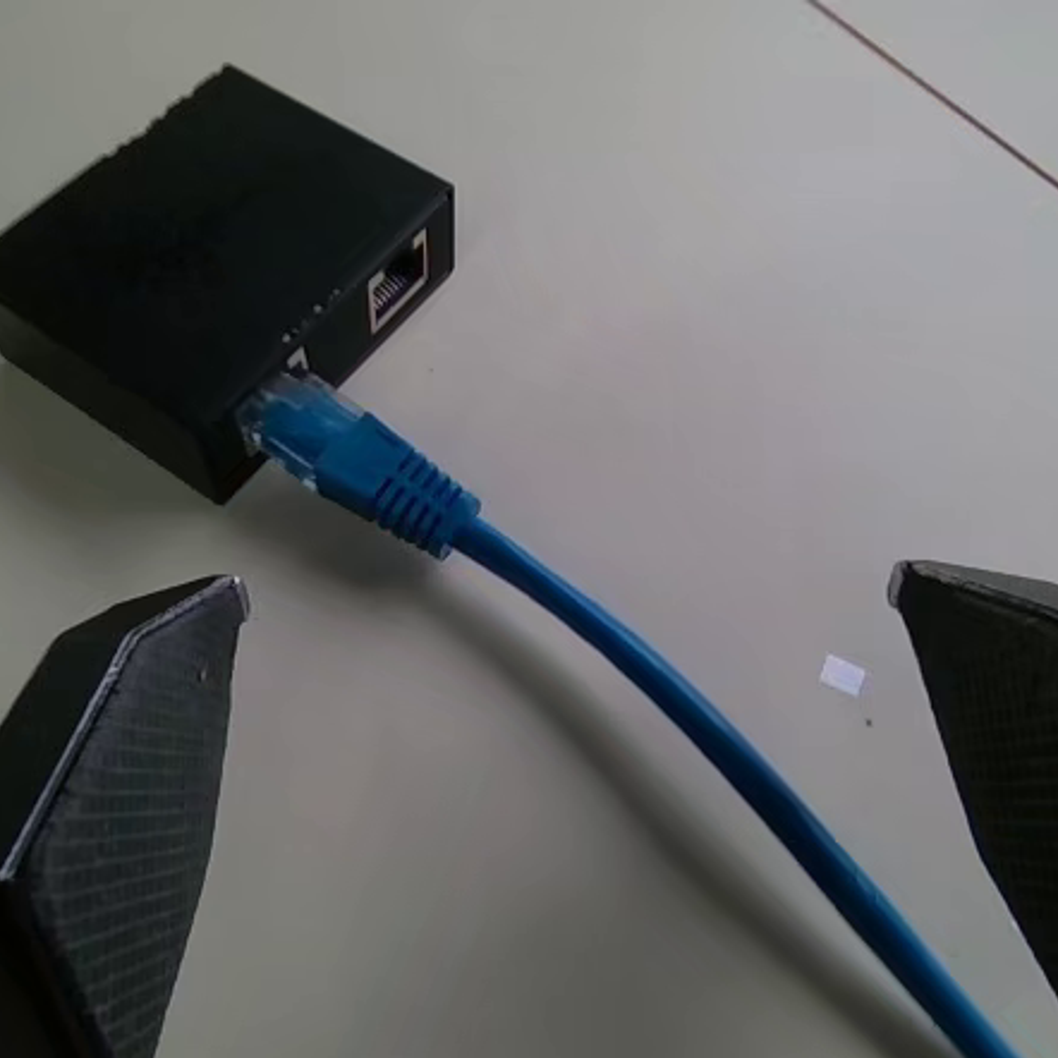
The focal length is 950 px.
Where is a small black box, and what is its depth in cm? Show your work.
Pixel: (247, 240)
Opposite edges: (75, 400), (343, 130)
Size in the image = √((343 - 75)² + (400 - 130)²) = 380 px
Real size ≈ 6.6 cm
Depth = focal length × real size / size in the image = 950 × 6.6 / 380 = 16.5 cm
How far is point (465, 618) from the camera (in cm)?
14.8
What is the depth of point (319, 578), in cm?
15.1
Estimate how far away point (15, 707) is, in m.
0.070
